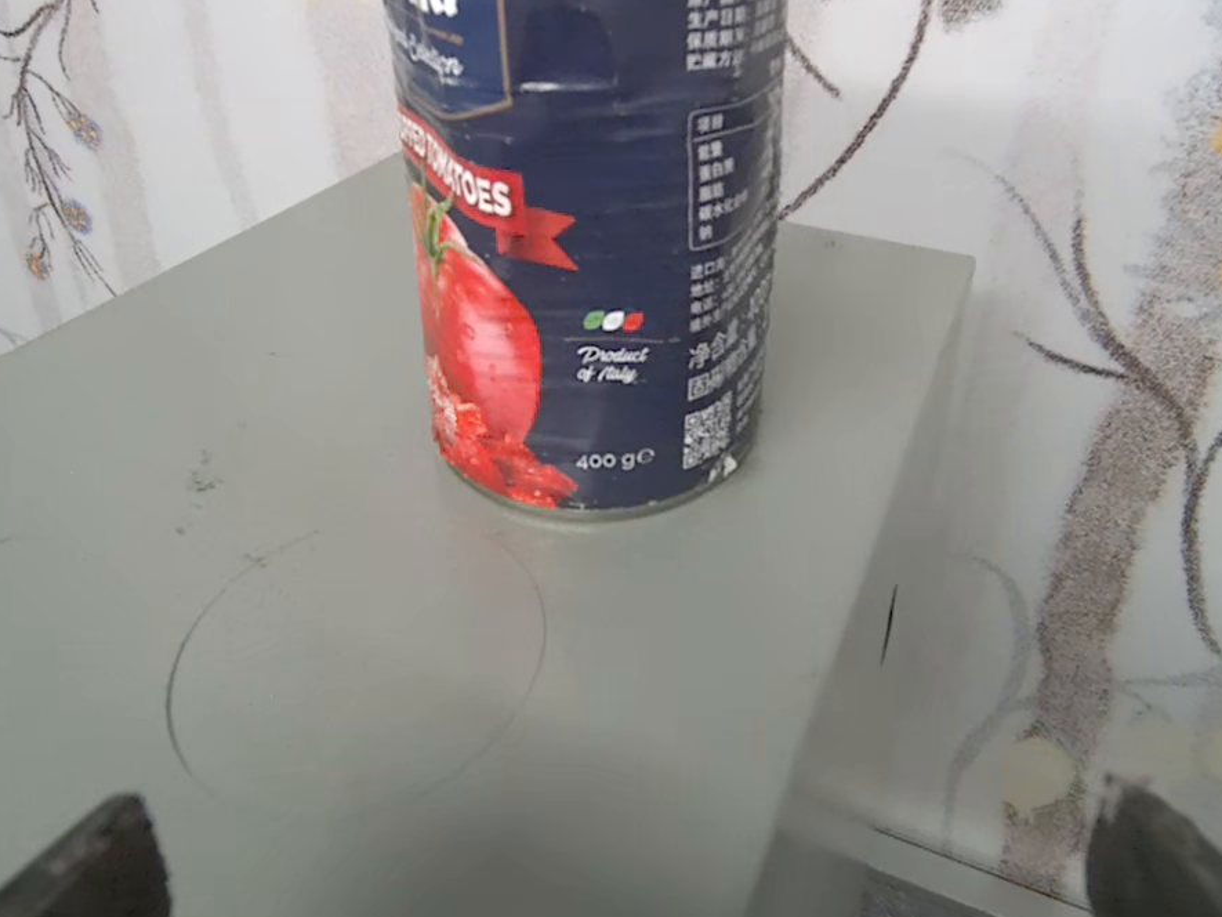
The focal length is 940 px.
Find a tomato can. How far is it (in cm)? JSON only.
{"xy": [584, 170], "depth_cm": 15.0}
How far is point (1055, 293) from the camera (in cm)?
38.3
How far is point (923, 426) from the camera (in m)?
0.22
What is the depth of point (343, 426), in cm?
20.6
